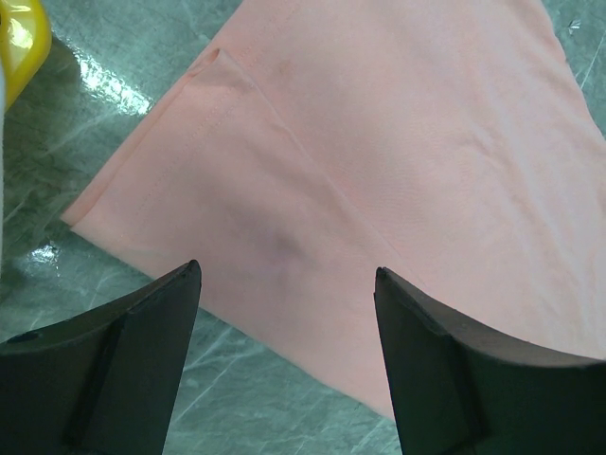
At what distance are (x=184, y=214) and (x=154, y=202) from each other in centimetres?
1.7

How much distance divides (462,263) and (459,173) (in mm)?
80

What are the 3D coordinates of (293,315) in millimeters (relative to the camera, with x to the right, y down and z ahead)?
(-6, 60, 262)

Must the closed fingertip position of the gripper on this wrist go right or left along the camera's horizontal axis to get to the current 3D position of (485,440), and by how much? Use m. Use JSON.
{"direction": "right", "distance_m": 0.038}

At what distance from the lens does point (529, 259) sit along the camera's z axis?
1.202 ft

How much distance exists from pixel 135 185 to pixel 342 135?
132mm

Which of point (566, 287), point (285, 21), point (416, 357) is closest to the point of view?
point (416, 357)

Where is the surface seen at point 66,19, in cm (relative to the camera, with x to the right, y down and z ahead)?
(-11.0, -9.9, 17.2)

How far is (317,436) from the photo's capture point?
299mm

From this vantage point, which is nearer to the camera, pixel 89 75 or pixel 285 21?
pixel 89 75

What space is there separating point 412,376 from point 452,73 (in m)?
0.249

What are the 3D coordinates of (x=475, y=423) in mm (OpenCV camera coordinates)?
(30, 34, 64)

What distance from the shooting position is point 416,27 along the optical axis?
0.253 m

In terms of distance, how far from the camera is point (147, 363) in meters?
0.100

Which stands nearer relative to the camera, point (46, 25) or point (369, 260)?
point (46, 25)

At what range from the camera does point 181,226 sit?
0.708 feet

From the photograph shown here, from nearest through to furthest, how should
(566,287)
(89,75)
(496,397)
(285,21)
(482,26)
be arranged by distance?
(496,397) → (89,75) → (285,21) → (482,26) → (566,287)

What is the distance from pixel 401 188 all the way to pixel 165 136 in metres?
0.169

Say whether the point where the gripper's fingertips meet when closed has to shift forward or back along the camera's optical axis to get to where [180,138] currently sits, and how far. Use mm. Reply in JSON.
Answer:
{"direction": "forward", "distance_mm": 56}

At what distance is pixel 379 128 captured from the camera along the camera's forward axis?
0.846ft

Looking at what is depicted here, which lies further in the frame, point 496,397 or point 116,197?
point 116,197

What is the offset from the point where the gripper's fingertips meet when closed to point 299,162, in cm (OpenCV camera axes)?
(0.5, -6.1, 8.9)

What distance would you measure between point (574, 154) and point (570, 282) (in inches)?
5.70

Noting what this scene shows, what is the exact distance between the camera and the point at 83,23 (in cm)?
17.5

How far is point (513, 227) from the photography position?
1.131ft

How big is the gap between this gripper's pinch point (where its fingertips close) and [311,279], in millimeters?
115

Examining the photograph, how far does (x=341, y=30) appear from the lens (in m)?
0.230
